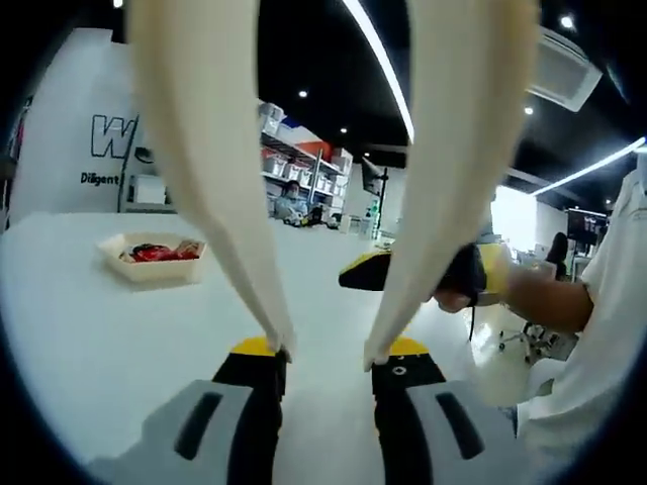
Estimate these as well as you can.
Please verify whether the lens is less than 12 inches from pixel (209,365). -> Yep.
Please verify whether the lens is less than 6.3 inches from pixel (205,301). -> Nope.
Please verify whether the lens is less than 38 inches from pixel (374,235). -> Nope.
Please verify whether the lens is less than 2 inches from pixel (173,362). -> Nope.
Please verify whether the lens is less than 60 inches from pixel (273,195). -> Nope.
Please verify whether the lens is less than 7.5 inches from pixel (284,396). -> Yep.
